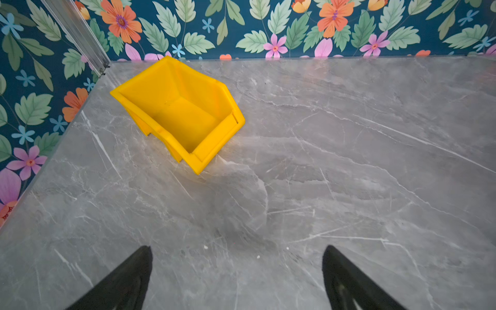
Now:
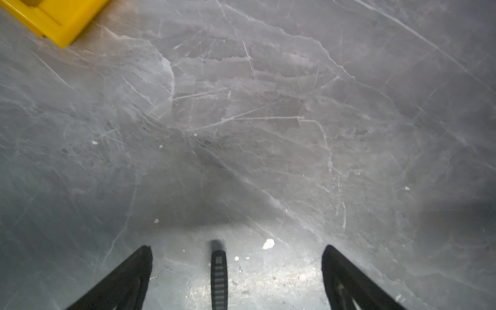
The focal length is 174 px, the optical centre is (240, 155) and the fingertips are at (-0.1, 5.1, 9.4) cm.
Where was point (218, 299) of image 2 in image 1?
out of view
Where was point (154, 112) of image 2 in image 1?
[252, 223]
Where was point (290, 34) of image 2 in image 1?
[358, 163]
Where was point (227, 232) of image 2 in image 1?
out of view
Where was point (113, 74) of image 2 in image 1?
[222, 190]
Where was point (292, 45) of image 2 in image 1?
[362, 172]
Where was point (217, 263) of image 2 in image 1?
out of view
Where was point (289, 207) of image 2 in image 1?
out of view
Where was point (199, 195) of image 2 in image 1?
out of view
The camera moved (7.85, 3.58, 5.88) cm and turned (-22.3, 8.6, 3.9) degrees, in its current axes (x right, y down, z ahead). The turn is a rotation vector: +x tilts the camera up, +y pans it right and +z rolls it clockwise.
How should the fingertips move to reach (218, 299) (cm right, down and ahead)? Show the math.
Same point in image 1: out of view, so can't triangulate
Depth by eye ≈ 15.2 cm
Right of the camera ≈ -1.9 cm
Down from the camera ≈ 11.8 cm
Offset = (right, down, depth) - fingertips = (-1.9, 11.8, 15.2) - (-0.1, 5.1, 9.4) = (-1.8, 6.7, 5.8) cm
Would the fingertips close on that exact spot? no
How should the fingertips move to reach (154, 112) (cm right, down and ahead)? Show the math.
Same point in image 1: (252, 223)
Lens distortion: small
Without the rotation = (252, 223) rotated by (22.3, -8.6, -3.9) degrees = (228, 152)
Disparity in x = 228 - 154 = 74 px
Pixels from centre = 228 - 240 = -12 px
Depth = (focal length * move right - pixels from centre * move ahead) / disparity = (174 * 7.85 - (-12) * 5.88) / 74 = (1365.9 - (-70.56)) / 74 = 1436.46 / 74 = 19.4 cm
Right of the camera ≈ -9.6 cm
Down from the camera ≈ -4.6 cm
Offset = (right, down, depth) - fingertips = (-9.6, -4.6, 19.4) - (-0.1, 5.1, 9.4) = (-9.5, -9.7, 10.0) cm
Would the fingertips close on that exact spot? no
